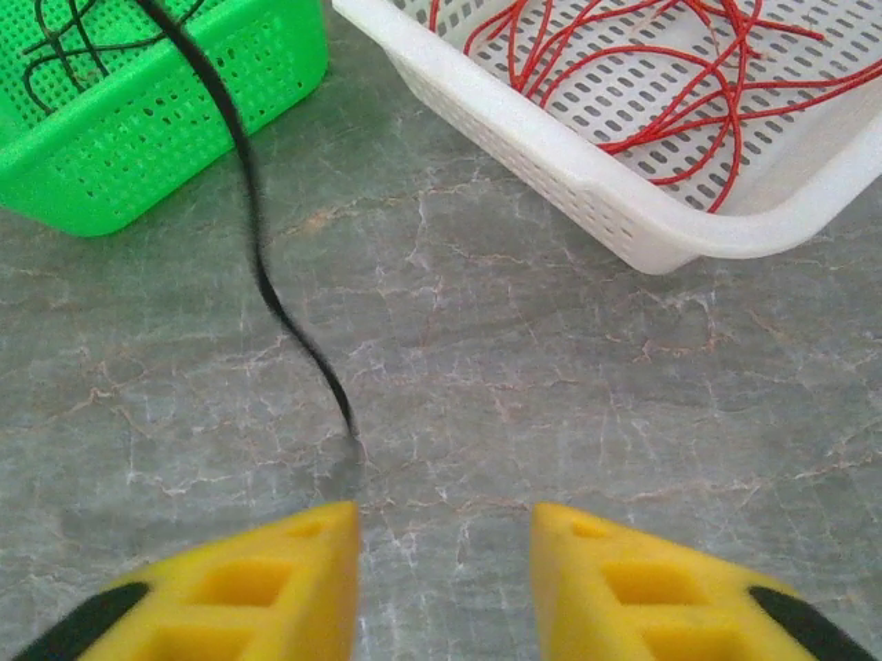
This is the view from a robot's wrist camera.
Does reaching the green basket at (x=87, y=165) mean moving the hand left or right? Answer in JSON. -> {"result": "left"}
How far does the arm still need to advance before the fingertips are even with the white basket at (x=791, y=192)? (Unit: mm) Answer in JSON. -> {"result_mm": 115}
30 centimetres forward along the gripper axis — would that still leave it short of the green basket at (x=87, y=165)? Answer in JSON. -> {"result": false}
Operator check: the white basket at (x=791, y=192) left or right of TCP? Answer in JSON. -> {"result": "right"}
